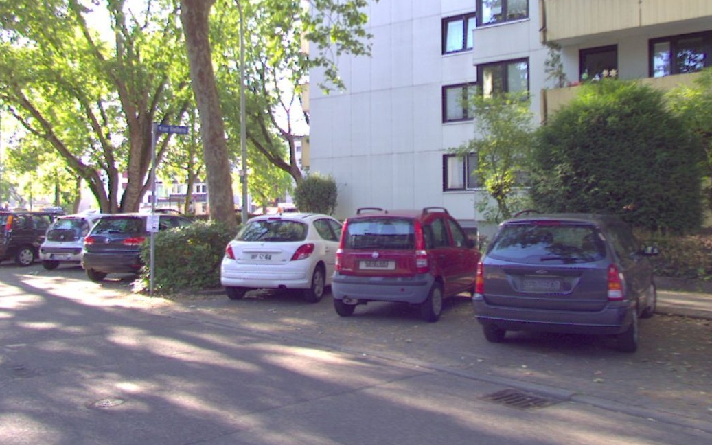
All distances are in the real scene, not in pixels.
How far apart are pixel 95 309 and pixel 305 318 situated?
4.12m

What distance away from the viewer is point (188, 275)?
13.2 m

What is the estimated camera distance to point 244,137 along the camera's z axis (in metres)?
21.4

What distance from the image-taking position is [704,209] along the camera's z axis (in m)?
13.1

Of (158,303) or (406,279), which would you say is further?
(158,303)

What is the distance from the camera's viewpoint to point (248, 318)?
1119 cm

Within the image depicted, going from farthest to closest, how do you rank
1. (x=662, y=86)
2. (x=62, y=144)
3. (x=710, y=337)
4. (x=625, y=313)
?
(x=62, y=144) → (x=662, y=86) → (x=710, y=337) → (x=625, y=313)

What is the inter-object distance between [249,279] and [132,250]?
4444mm

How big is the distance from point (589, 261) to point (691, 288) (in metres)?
5.91

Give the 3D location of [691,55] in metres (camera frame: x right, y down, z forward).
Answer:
(10.67, -5.17, 21.73)

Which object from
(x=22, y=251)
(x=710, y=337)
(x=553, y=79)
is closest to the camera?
(x=710, y=337)

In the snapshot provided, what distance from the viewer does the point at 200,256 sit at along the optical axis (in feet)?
43.5

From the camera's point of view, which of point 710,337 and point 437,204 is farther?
point 437,204

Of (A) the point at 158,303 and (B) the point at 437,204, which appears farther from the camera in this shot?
(B) the point at 437,204

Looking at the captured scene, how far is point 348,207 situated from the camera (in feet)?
101

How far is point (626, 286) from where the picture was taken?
6.78m

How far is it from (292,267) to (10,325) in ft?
14.5

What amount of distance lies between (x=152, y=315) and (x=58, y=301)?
10.7 ft

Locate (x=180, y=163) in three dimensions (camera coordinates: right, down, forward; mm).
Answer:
(-15149, -4978, 58980)

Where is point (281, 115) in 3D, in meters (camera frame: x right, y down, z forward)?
(-5.29, -7.42, 48.41)

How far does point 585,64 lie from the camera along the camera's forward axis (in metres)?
21.8

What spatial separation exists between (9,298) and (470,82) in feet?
61.7

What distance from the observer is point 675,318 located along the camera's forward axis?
10.3 m
